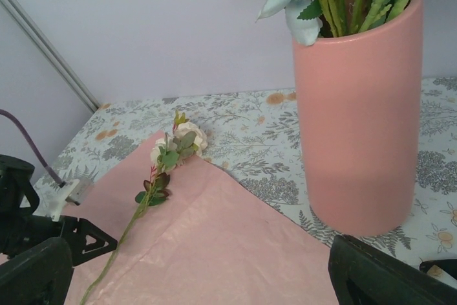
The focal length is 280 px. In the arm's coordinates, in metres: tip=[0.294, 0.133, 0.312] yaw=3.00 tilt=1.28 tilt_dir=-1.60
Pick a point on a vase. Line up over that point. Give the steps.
Vase: at (355, 124)
Spot straight below the gripper: below the picture
Gap right in the picture ~ 0.100 m
Gap up in the picture ~ 0.144 m
Picture right, in the arm's axes = (cos(yaw), sin(yaw)) = (cos(3.00), sin(3.00)) = (-0.990, 0.141)
Picture up, in the arm's axes = (-sin(yaw), cos(yaw)) = (-0.141, -0.990)
Move = gap right * picture right + gap up * picture up = 0.100 * (-0.990, 0.141) + 0.144 * (-0.141, -0.990) = (-0.119, -0.128) m
New position = tip + move = (0.294, 0.133) + (-0.119, -0.128) = (0.175, 0.005) m
Distance to move = sqrt((-0.119)**2 + (-0.128)**2) = 0.175 m
Lined up before moving (within 0.02 m)? 0.175 >= 0.02, so no
